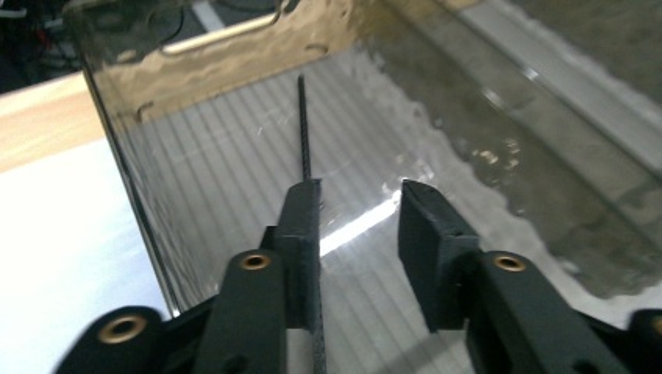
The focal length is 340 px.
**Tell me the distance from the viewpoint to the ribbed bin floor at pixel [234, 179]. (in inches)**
8.3 inches or so.

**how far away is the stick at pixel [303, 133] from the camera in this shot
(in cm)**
Roughly 23.2 centimetres from the viewpoint.

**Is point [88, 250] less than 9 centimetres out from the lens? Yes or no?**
No.

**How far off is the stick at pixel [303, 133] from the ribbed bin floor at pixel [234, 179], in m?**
I'd say 0.056 metres.

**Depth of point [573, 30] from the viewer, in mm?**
Looks like 284 millimetres.

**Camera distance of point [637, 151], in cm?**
24.1 centimetres, roughly.

